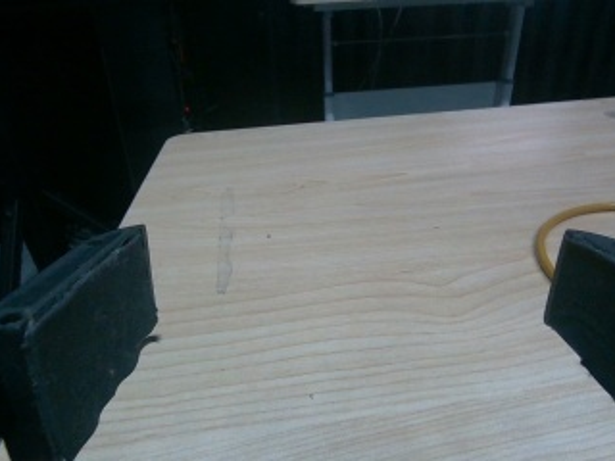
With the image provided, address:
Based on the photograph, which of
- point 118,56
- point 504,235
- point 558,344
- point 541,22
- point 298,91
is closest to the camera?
point 558,344

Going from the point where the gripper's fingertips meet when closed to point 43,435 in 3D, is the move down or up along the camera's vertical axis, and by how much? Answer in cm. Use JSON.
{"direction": "down", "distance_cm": 2.0}

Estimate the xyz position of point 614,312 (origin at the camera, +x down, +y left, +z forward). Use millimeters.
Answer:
(15, -58, 77)

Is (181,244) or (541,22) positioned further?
(541,22)

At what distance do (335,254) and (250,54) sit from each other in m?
1.54

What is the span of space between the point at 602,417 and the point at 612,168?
0.955ft

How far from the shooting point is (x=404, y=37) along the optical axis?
1.70 m

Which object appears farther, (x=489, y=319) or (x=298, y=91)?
(x=298, y=91)

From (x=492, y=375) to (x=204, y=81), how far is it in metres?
1.68

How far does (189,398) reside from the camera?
171mm

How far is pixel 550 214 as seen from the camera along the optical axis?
299 millimetres

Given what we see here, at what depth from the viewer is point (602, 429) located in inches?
5.93

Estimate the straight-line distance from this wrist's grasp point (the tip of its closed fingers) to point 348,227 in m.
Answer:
0.18

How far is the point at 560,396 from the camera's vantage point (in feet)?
0.54

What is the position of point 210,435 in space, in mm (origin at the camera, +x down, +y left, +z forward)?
(77, 36, 156)

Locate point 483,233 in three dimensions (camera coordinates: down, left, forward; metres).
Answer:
(0.002, -0.119, 0.280)

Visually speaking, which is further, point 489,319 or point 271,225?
point 271,225

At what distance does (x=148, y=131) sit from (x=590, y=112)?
1403 millimetres

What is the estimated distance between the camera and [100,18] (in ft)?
4.43

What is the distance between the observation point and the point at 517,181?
351 millimetres

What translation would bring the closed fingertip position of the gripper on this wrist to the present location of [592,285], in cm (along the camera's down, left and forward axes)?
(0.3, -4.6, -3.1)

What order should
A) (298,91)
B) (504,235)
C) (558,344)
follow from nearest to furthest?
(558,344)
(504,235)
(298,91)

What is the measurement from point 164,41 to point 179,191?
4.296 feet

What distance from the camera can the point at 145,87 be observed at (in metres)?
1.48

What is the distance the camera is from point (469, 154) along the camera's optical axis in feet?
1.35

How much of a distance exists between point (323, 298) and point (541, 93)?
2443 mm

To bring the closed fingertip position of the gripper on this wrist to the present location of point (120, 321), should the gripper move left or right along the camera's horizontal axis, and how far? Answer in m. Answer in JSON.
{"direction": "left", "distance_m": 0.045}
